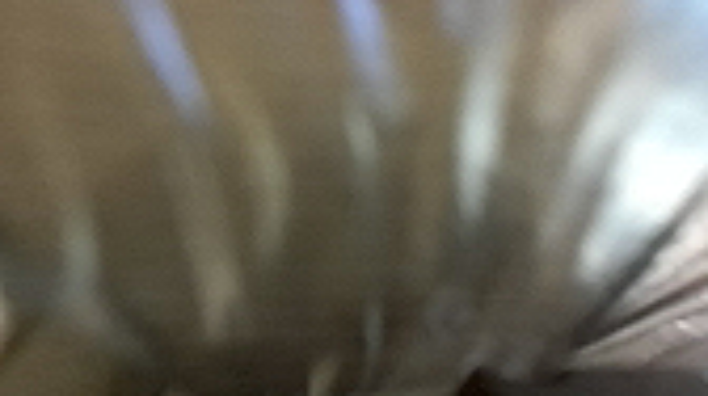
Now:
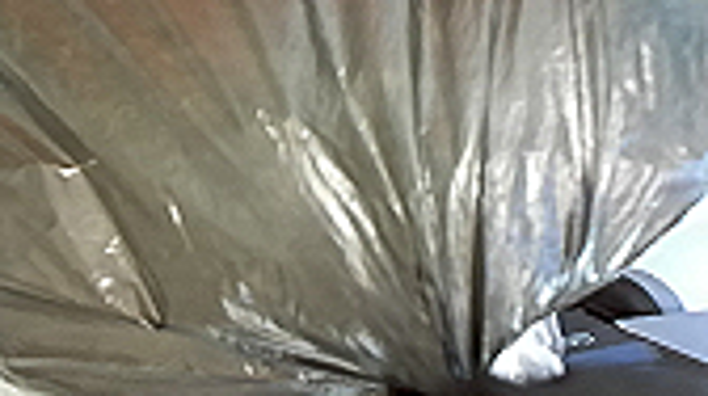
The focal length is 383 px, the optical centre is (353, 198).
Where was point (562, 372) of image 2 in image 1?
out of view
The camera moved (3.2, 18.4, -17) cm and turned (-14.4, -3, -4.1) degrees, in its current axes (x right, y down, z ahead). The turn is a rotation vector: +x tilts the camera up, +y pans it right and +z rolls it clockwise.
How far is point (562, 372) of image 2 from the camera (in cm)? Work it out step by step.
Match in image 1: out of view, so can't triangulate
Estimated depth ≈ 18.9 cm
